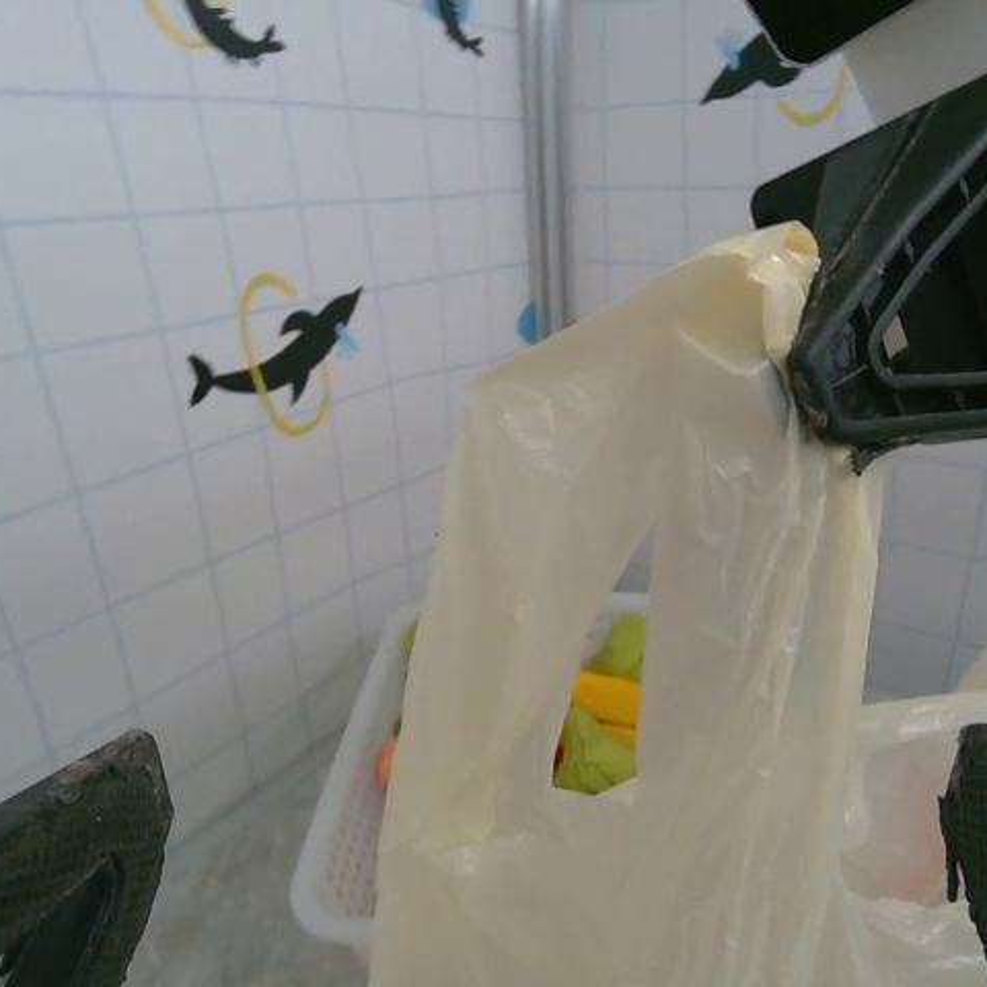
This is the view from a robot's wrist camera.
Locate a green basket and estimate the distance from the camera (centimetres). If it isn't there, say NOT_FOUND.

NOT_FOUND

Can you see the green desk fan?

No.

